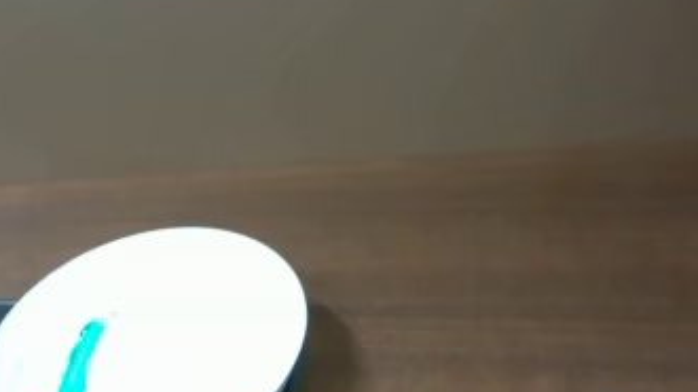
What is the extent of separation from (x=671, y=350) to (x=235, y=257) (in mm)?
244

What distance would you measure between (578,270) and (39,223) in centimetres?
43.1

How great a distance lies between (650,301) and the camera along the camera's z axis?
421mm

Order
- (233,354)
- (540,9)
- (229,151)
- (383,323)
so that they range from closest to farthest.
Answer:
1. (233,354)
2. (383,323)
3. (540,9)
4. (229,151)

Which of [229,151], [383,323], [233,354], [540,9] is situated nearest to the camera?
[233,354]

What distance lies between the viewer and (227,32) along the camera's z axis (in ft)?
1.90

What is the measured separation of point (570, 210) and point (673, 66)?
0.16 metres

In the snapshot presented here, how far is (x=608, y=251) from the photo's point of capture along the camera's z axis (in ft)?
1.55

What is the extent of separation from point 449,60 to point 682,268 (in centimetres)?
23.9

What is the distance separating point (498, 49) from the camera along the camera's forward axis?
580mm

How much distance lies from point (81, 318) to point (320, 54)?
0.30 meters

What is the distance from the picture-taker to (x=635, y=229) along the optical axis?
1.619ft

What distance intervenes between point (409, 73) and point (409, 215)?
0.429 feet

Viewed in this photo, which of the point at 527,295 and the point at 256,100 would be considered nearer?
the point at 527,295

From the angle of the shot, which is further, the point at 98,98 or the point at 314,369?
the point at 98,98

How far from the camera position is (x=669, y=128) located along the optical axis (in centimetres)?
60.8

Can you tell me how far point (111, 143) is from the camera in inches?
24.81

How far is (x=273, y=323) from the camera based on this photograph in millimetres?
375

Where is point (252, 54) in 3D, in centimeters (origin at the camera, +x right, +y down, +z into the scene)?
(-8.4, -12.3, 58.7)

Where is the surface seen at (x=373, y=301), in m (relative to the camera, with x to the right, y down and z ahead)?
(0.014, 0.066, 0.440)

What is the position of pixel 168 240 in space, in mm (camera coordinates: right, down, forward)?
(-119, 29, 441)

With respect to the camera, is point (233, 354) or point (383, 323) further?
point (383, 323)

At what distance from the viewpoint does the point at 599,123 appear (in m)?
0.61
